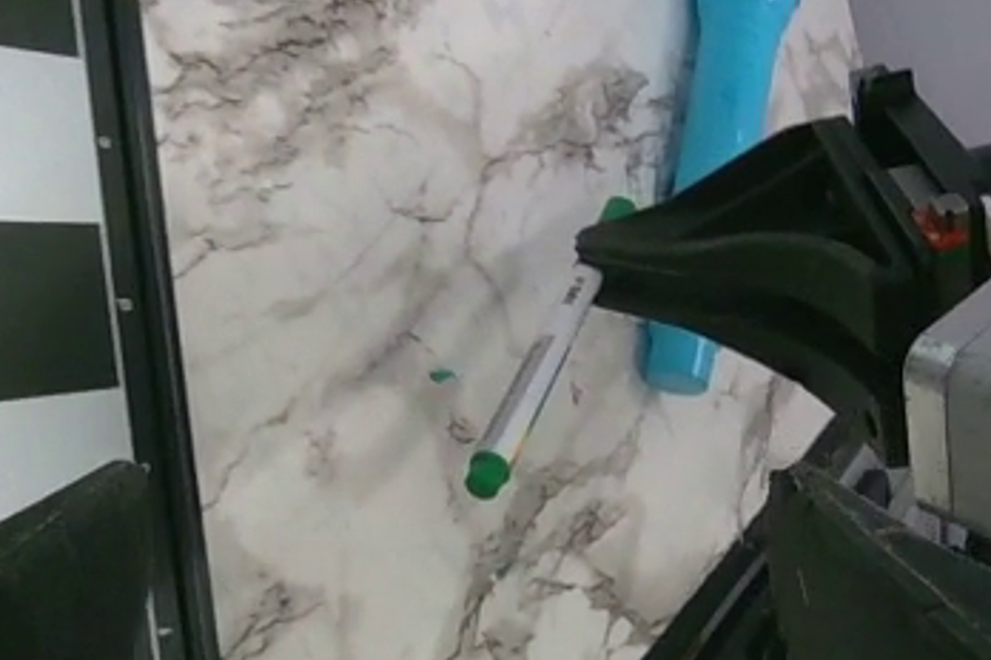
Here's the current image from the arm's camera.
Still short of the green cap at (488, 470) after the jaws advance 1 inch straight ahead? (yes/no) Yes.
